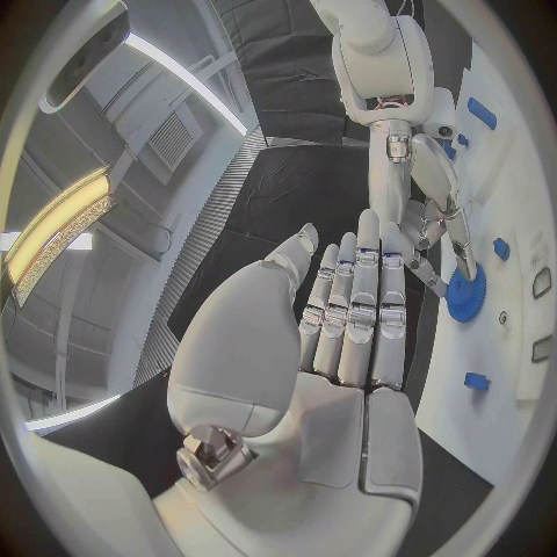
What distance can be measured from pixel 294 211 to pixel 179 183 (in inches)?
67.96

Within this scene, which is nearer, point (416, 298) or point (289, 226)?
point (416, 298)

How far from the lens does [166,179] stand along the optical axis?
1.52 metres

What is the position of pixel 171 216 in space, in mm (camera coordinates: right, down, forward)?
(-1297, -593, 1530)

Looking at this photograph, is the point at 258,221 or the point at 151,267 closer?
the point at 258,221

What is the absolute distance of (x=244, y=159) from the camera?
1411 mm

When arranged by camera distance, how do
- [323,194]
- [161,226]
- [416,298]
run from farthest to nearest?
[161,226] → [323,194] → [416,298]

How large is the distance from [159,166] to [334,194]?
2.01 m

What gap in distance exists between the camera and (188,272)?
117.1 cm

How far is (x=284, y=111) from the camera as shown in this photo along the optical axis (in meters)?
1.01

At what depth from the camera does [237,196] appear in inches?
46.84

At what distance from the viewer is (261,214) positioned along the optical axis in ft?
3.37

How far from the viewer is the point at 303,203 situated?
938 millimetres

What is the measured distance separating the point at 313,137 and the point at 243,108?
177.2 cm

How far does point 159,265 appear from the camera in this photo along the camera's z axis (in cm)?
136.6

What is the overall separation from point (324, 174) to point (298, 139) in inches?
19.03

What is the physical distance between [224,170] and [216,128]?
3.541 ft

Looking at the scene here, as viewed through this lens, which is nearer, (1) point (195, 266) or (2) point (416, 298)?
(2) point (416, 298)

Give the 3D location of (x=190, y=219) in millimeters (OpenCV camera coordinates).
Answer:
(-917, -483, 1398)

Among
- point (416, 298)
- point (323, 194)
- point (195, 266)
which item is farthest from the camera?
point (195, 266)

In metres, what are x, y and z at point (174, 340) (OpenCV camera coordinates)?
(-0.804, 0.370, 0.990)

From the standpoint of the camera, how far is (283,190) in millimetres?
1026

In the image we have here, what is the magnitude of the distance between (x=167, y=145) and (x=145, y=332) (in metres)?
1.75
